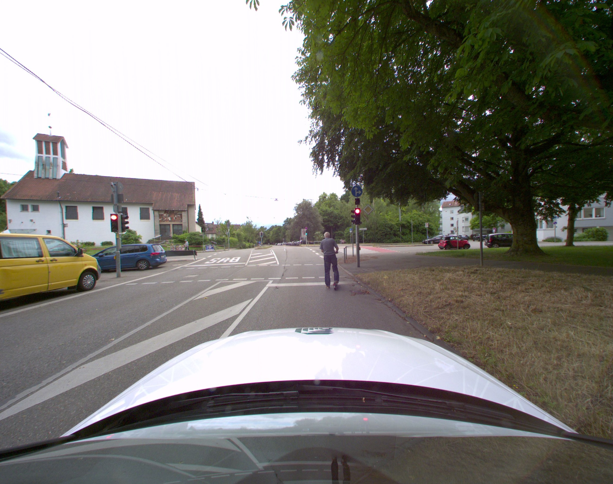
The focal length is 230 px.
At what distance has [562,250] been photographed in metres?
13.9

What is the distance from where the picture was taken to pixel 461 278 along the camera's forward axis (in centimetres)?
614

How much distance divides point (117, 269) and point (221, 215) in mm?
68163

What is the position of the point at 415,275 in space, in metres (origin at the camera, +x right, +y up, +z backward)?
(3.22, -1.07, -7.06)

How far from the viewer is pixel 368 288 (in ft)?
22.9

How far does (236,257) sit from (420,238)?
34816 millimetres

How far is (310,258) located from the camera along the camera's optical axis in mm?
17885

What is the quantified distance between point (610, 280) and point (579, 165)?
792 centimetres

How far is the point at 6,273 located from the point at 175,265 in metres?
10.5

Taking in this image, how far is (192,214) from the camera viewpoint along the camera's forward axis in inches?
1788

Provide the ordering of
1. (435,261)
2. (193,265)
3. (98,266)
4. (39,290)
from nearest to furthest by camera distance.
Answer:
1. (39,290)
2. (98,266)
3. (435,261)
4. (193,265)

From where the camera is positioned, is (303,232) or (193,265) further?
(303,232)

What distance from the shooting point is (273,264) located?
14.7 meters

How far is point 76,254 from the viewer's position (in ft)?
25.0

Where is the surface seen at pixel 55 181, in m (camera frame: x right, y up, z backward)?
(-43.73, 10.03, -39.36)

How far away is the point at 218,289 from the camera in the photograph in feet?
24.2

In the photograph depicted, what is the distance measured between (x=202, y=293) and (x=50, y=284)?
437 centimetres

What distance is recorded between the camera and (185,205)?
144ft

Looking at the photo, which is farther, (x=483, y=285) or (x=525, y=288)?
(x=483, y=285)

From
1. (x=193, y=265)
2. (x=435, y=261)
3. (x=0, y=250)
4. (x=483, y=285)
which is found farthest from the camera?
(x=193, y=265)

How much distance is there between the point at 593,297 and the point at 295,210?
51181 millimetres

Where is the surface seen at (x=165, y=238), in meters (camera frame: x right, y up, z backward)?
(-25.61, 0.42, -40.54)

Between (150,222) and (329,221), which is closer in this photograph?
(150,222)
